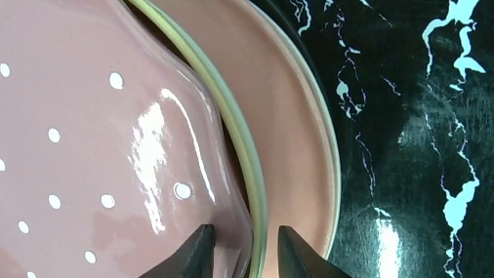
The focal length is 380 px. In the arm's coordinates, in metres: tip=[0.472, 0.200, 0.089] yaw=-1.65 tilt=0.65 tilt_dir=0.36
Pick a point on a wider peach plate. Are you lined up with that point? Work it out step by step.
Wider peach plate: at (286, 115)
Spot straight below the gripper: (245, 233)
Offset right in the picture ~ 0.010 m
Offset up in the picture ~ 0.043 m
Picture right, in the arm's axes = (cos(yaw), sin(yaw)) = (cos(-1.65), sin(-1.65)) = (-0.079, -0.997)
Picture up, in the arm's axes = (-sin(yaw), cos(yaw)) = (0.997, -0.079)
Move = offset right * picture right + offset up * picture up = 0.010 * (-0.079, -0.997) + 0.043 * (0.997, -0.079) = (0.042, -0.013) m
Target = tip + move = (0.472, 0.200) + (0.042, -0.013) = (0.514, 0.187) m
Distance to move = sqrt(0.042**2 + (-0.013)**2) = 0.044 m
Lined up (within 0.02 m)? 0.044 >= 0.02, so no
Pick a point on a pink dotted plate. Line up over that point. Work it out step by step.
Pink dotted plate: at (82, 159)
Spot straight below the gripper: (245, 233)
Offset right in the picture ~ -0.074 m
Offset up in the picture ~ 0.024 m
Picture right, in the arm's axes = (cos(yaw), sin(yaw)) = (cos(-1.65), sin(-1.65)) = (-0.079, -0.997)
Picture up, in the arm's axes = (-sin(yaw), cos(yaw)) = (0.997, -0.079)
Move = offset right * picture right + offset up * picture up = -0.074 * (-0.079, -0.997) + 0.024 * (0.997, -0.079) = (0.030, 0.072) m
Target = tip + move = (0.472, 0.200) + (0.030, 0.072) = (0.502, 0.272) m
Distance to move = sqrt(0.030**2 + 0.072**2) = 0.078 m
Lined up before moving (within 0.02 m)? 0.078 >= 0.02, so no
